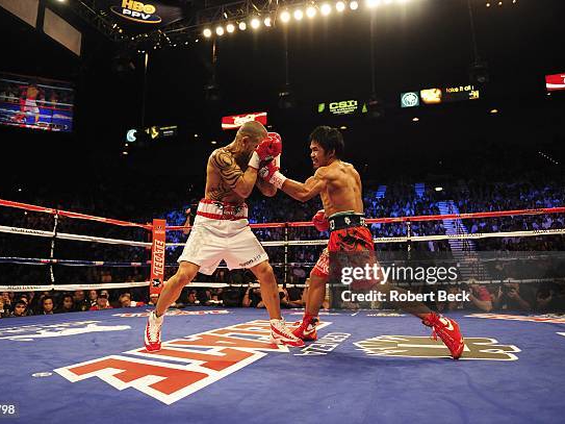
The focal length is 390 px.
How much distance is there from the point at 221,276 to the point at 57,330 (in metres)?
3.12

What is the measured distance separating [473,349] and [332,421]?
1.45 m

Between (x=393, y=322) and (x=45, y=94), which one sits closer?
(x=393, y=322)

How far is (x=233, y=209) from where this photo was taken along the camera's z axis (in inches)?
93.5

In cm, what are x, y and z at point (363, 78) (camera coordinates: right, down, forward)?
(260, -428, 1249)

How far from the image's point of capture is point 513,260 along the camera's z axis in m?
5.64

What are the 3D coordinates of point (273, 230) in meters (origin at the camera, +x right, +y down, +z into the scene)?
(-0.28, 0.56, 11.46)

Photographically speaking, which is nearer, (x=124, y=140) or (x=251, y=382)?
(x=251, y=382)

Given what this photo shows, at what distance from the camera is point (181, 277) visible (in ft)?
7.17

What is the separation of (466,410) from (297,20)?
8.16 meters

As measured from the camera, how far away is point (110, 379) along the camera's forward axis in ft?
4.70

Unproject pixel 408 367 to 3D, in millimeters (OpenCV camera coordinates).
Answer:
(560, 691, 1738)

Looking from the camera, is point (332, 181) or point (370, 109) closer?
point (332, 181)

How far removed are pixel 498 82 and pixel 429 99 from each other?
6.89ft

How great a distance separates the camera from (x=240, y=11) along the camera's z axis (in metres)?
8.24

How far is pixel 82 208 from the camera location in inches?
519

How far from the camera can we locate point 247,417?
1.08 meters

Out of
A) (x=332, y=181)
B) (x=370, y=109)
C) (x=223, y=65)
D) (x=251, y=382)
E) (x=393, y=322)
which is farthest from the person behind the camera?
(x=223, y=65)

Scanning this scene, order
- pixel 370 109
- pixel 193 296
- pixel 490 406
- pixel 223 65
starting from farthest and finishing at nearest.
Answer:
pixel 223 65 > pixel 370 109 > pixel 193 296 > pixel 490 406

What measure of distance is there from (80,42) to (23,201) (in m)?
5.80

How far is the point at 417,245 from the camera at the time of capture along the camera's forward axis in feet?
35.2

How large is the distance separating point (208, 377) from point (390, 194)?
14083mm

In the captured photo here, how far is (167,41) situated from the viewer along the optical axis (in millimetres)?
9183
